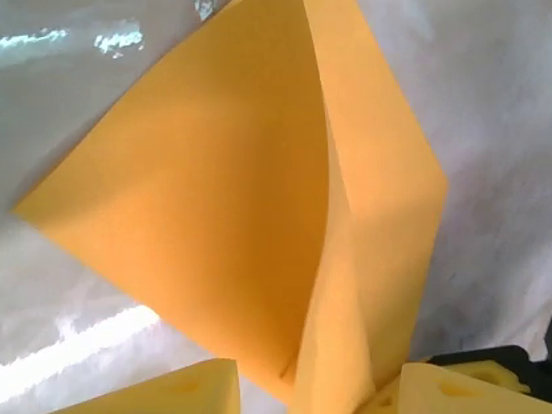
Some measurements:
Camera distance of point [512, 35]? A rough figure will do. Spell it out.
Seven inches

how far point [20, 263] from point [512, 35]
A rough figure will do. Spell it out.
Seven inches

Distance of point [20, 263] from the lens? A rough figure will do. Spell it out.
Four inches

Which one is farther, camera-wise: point [3, 219] or point [181, 199]?
Point [181, 199]

In this picture, how far from the camera is point [502, 279]? A rough figure will do. Spell it out.
Nine inches

